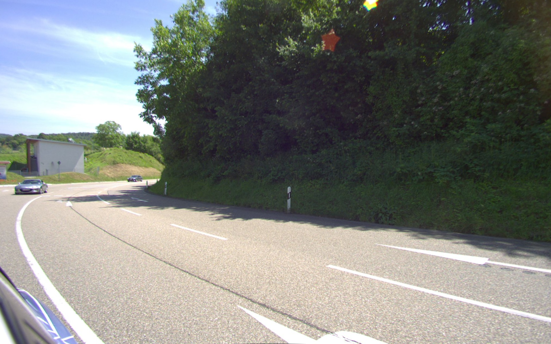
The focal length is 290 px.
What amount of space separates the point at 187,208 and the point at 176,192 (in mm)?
7905

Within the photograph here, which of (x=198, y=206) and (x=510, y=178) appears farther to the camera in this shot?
(x=198, y=206)

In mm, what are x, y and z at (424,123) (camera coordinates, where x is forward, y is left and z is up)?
(11317, -6036, 1833)

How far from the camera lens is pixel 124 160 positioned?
256 ft

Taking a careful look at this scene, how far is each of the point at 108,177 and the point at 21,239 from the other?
61.3 metres

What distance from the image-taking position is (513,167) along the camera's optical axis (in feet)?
26.9

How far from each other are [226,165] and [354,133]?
10.8 metres

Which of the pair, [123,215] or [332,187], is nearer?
[332,187]

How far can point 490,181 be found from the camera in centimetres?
835

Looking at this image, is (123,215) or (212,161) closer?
(123,215)

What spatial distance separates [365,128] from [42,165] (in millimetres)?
59236

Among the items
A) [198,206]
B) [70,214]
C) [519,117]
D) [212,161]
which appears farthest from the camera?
[212,161]

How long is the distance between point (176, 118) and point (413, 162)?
16604 mm

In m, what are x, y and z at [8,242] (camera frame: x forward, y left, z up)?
(7.32, 6.71, -1.77)

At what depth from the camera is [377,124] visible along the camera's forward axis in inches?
486

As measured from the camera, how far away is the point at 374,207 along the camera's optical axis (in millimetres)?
9953

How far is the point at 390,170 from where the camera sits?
437 inches

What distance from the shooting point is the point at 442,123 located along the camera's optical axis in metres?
11.0

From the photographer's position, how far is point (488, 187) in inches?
332

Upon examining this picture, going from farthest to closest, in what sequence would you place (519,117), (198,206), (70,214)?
(198,206) → (70,214) → (519,117)

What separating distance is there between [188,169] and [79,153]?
40.6 metres

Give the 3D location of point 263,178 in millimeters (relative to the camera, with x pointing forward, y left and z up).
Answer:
(16209, 462, -410)

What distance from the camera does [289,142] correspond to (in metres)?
17.9
